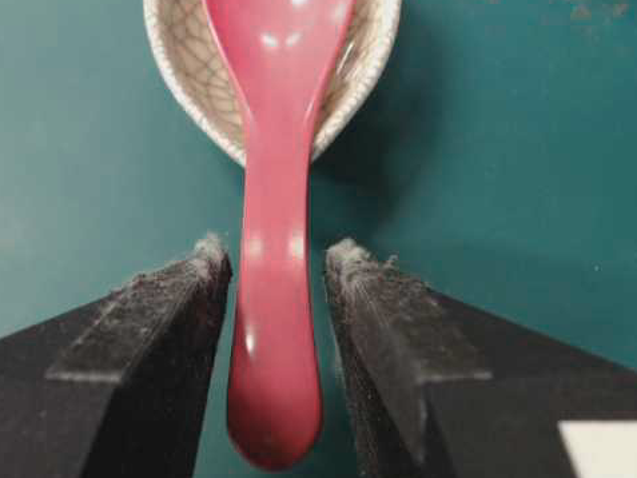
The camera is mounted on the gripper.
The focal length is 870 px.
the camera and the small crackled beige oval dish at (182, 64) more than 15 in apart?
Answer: no
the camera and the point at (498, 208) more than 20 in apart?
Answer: no
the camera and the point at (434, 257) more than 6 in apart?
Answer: yes
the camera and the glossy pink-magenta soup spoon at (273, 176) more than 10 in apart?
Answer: no
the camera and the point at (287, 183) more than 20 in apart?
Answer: no
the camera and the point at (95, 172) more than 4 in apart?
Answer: yes
